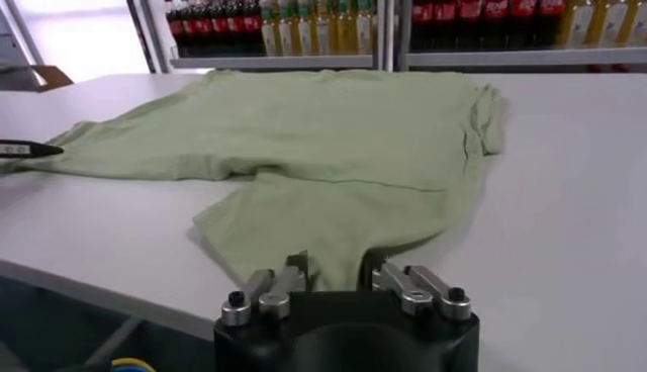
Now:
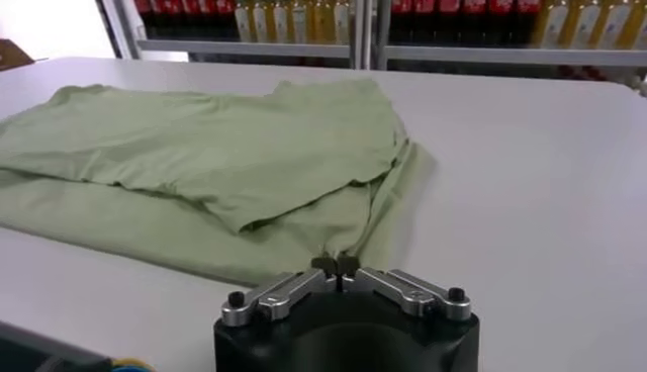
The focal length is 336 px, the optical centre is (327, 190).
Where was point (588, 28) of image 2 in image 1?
[616, 26]
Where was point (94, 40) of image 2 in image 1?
[130, 63]
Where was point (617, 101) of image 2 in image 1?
out of view
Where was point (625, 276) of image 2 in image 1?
out of view
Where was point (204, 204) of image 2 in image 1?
moved
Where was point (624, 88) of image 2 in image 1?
out of view
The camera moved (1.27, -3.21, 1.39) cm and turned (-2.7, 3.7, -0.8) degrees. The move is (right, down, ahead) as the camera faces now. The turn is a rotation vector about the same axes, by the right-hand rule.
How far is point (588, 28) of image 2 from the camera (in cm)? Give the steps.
Match in image 1: (616, 26)
Lens distortion: small
With the camera's turn undone = (616, 26) rotated by (2.7, -3.7, 0.8) degrees = (589, 19)
Disparity in y = 19 - 28 = -9 px, too small to triangulate
Depth ≈ 92.6 cm
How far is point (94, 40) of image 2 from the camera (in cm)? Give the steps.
Match in image 1: (130, 63)
Lens distortion: small
With the camera's turn undone = (130, 63) rotated by (2.7, -3.7, 0.8) degrees = (97, 36)
Disparity in y = 36 - 40 = -4 px, too small to triangulate
Depth ≈ 219.7 cm
